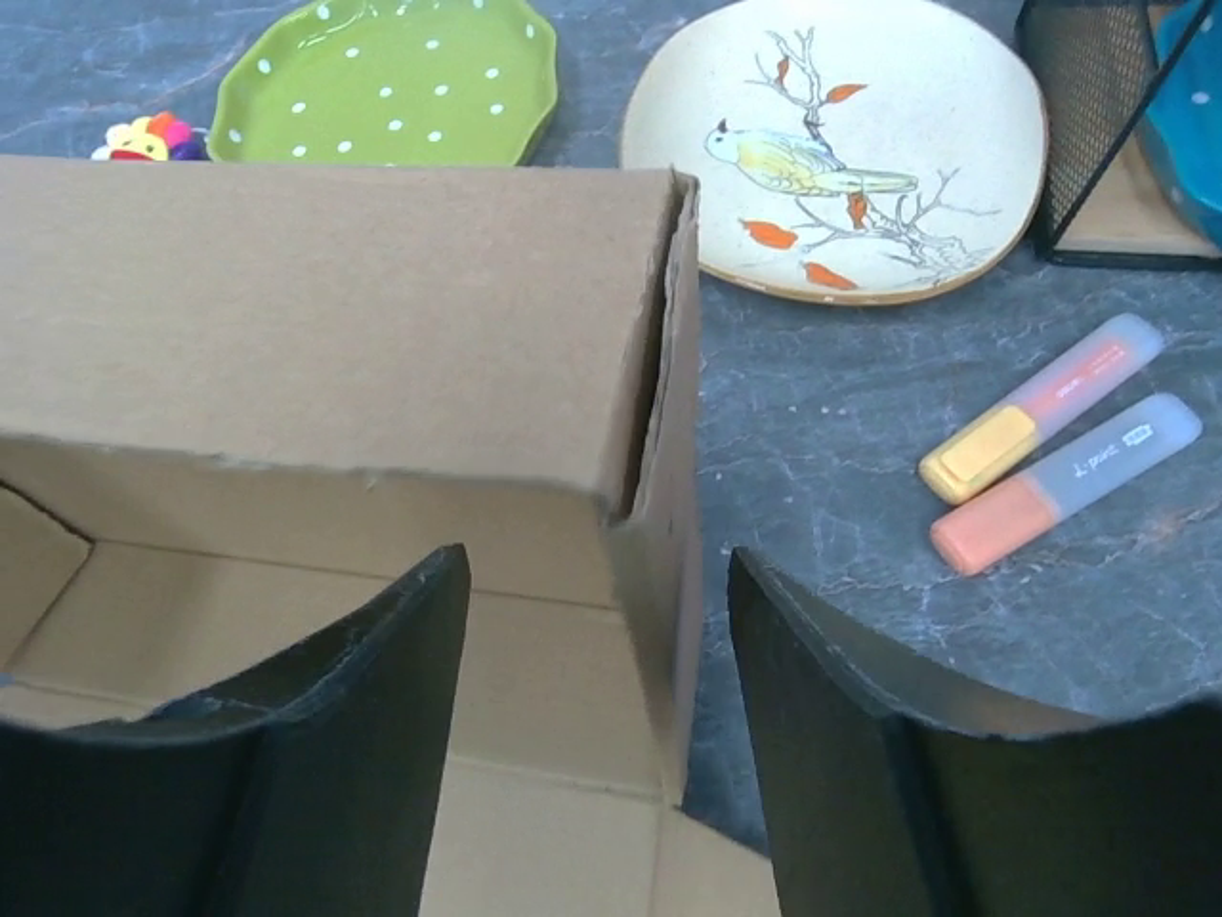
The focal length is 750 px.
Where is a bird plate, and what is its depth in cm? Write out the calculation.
Position in the image: (863, 138)
Edge pixels: (621, 152), (1045, 152)
Span in pixels = 1045 - 621 = 424 px
Actual span: about 19.2 cm
Distance = focal length * actual span / span in pixels = 750 * 19.2 / 424 = 34.0 cm
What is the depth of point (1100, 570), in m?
0.283
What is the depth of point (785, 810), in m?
0.105
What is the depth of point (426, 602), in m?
0.116
